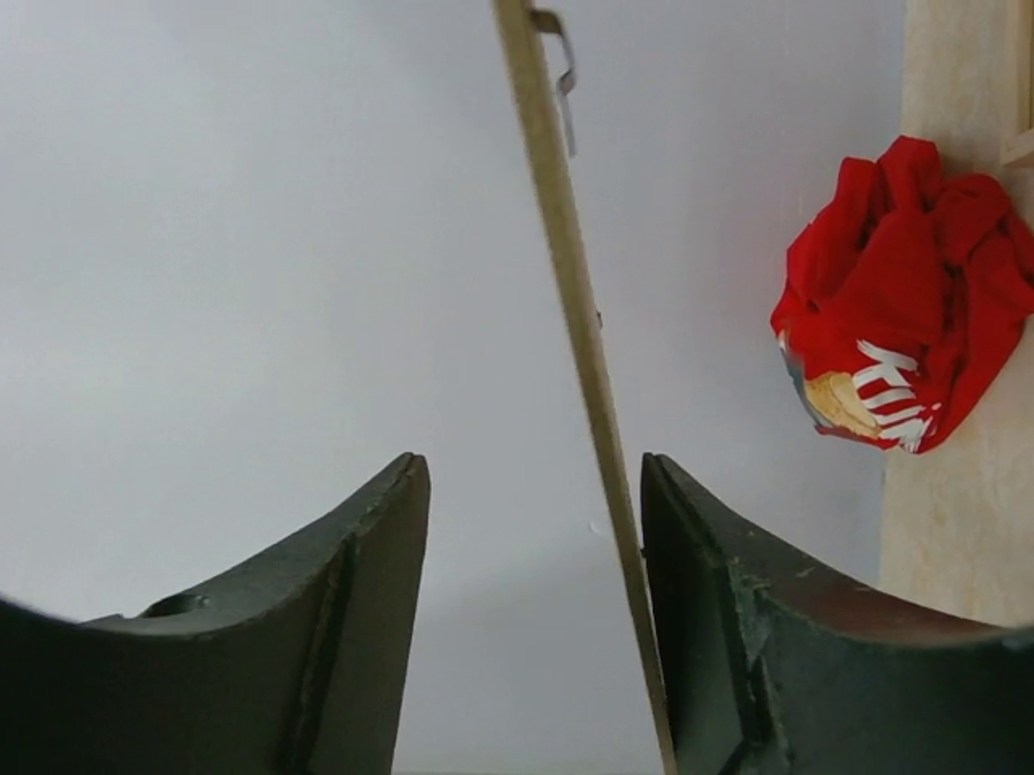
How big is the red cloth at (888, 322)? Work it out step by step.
Physical span ≈ 21.7 cm
Endpoints: (821, 431), (981, 175)
Span in pixels = √((981 - 821)² + (431 - 175)²) = 302 px
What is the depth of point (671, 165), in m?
0.632
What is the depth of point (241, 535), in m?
0.660
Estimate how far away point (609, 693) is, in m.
0.666
